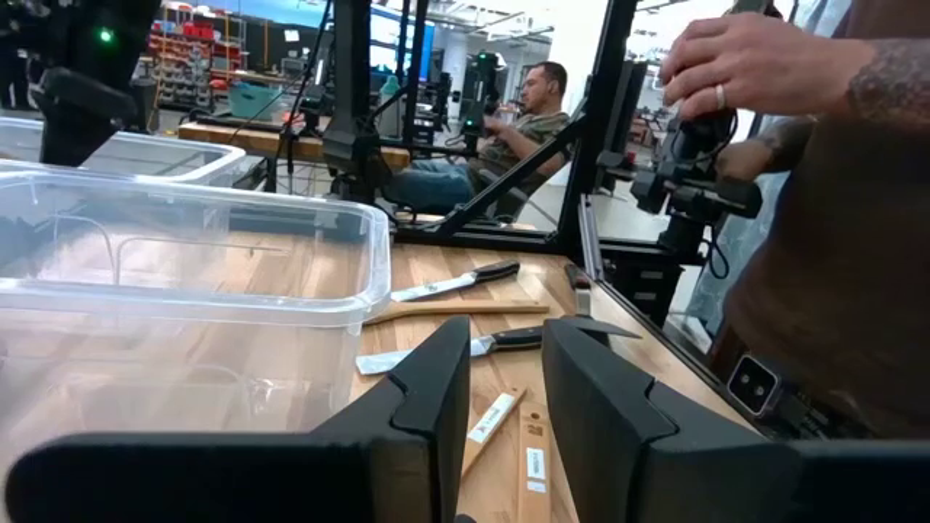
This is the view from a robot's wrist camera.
How far do I need to slide sideways to line up with the knife at (515, 340)? Tell me briefly.
It comes to 3.9 centimetres to the right.
What's the forward offset of the knife at (515, 340) from the fingertips along the tool axis? Tell me briefly.
I'd say 35.9 centimetres.
